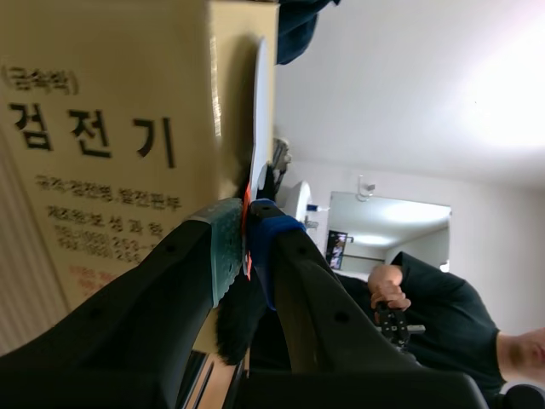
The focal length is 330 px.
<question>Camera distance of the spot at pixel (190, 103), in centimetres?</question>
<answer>Roughly 11.8 centimetres.</answer>
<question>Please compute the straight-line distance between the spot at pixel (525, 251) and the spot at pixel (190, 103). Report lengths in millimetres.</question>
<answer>That's roughly 2760 millimetres.</answer>
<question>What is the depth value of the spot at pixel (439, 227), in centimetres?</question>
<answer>Depth: 248.0 centimetres.</answer>
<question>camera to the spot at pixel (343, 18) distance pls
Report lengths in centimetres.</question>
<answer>About 120.4 centimetres.</answer>
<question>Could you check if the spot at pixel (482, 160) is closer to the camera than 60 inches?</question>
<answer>no</answer>
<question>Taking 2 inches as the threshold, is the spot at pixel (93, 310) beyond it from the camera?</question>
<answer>yes</answer>
